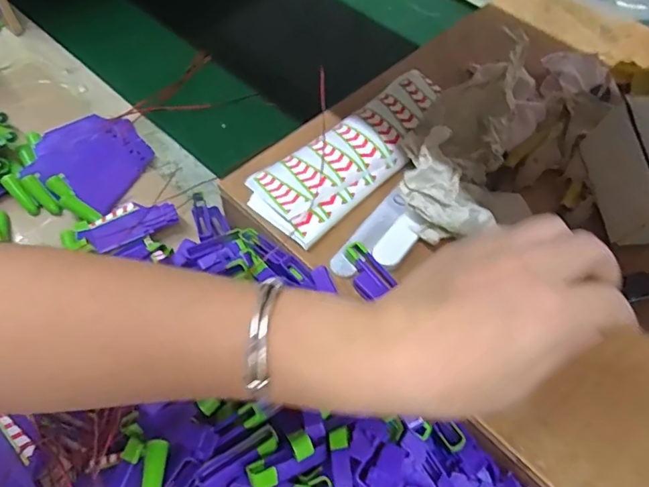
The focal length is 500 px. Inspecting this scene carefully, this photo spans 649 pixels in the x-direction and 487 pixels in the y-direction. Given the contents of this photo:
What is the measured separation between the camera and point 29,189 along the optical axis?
1.358ft

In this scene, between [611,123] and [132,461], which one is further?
[611,123]

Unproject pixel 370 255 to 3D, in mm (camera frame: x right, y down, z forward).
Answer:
(31, 8, 333)

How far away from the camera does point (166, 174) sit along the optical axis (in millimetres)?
450

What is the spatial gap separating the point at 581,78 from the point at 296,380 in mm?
367

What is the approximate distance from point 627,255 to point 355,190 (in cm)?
19.4

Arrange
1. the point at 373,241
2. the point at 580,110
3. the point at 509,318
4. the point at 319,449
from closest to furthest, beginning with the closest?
the point at 509,318 → the point at 319,449 → the point at 373,241 → the point at 580,110

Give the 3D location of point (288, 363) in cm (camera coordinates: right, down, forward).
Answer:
(-1.5, 4.9, 20.4)

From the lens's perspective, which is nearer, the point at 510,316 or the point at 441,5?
the point at 510,316

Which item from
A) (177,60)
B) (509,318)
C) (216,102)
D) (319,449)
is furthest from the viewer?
(177,60)

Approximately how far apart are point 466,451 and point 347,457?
0.258 ft

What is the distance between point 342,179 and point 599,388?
0.689ft

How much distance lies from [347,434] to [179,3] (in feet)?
2.174

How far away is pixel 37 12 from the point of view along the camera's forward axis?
57.8 centimetres

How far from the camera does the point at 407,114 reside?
1.298 ft

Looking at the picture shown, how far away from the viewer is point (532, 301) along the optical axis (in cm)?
20.9

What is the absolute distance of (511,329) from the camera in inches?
8.16

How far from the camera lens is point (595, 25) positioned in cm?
49.8

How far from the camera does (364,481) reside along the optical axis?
0.256 meters

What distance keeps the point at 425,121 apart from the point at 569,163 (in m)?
0.115

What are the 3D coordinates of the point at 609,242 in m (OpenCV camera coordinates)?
(0.200, -0.001, 0.349)

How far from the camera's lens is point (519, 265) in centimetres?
22.1
